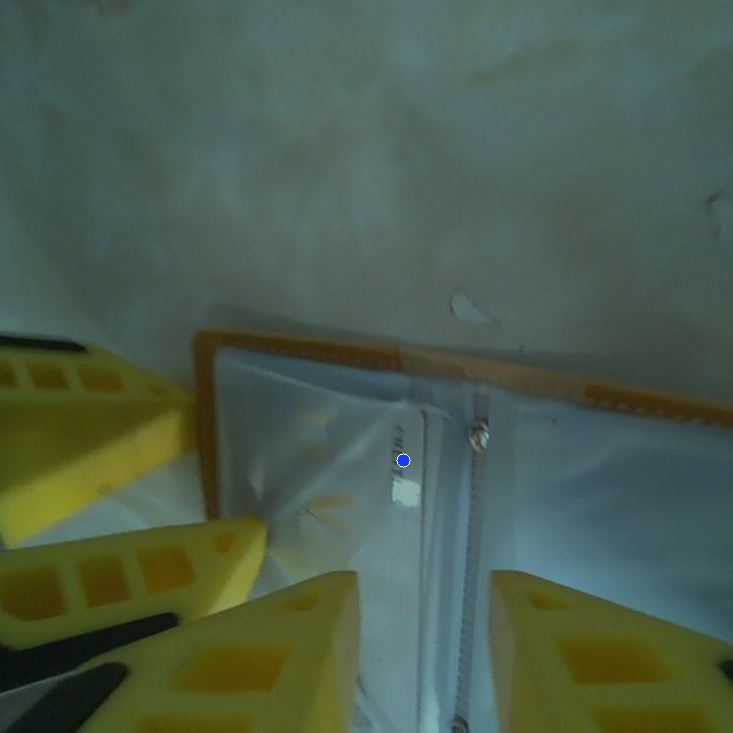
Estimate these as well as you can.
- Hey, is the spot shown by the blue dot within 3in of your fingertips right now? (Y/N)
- Y
